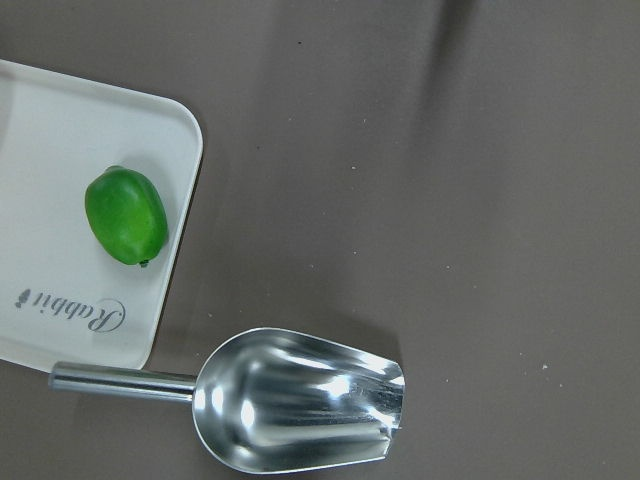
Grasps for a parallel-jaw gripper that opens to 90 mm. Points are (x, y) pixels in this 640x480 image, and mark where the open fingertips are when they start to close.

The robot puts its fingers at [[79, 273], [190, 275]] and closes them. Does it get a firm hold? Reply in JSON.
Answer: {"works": false, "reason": "slips"}

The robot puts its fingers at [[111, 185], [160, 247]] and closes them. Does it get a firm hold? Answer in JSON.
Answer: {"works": false, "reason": "too_narrow"}

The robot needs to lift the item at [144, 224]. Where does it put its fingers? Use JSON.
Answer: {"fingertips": [[103, 166], [168, 266]]}

